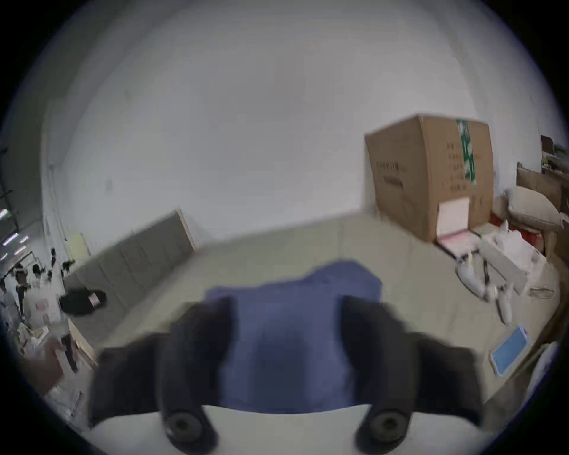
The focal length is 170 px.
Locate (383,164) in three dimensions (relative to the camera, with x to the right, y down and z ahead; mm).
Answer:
(566, -363, 818)

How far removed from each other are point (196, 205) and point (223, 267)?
2.190 ft

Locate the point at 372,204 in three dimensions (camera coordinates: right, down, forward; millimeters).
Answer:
(633, -169, 1096)

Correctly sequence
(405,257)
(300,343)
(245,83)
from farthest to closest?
(245,83)
(405,257)
(300,343)

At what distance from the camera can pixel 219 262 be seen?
0.945 metres

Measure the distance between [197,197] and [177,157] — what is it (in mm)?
378

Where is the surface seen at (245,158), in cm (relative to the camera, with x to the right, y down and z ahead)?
(-26.7, -47.7, 107.5)

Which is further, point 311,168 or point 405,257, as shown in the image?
point 311,168

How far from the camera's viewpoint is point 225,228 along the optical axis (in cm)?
128.0

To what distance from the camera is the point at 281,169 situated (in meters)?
1.082

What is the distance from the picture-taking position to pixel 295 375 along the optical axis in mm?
257

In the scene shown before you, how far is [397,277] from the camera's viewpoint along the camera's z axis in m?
0.444

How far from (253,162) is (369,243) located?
0.877 m

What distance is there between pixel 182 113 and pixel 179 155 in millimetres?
357

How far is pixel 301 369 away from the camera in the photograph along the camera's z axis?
0.268 m

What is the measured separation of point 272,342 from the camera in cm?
36.6

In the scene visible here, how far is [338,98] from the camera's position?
0.858 metres

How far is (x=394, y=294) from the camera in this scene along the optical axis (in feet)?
1.283

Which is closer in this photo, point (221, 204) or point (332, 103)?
point (332, 103)

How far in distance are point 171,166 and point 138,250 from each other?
0.740 metres

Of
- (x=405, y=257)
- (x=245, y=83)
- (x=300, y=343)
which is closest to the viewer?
(x=300, y=343)

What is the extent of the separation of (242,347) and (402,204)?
0.889 metres

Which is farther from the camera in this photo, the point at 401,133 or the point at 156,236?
the point at 156,236
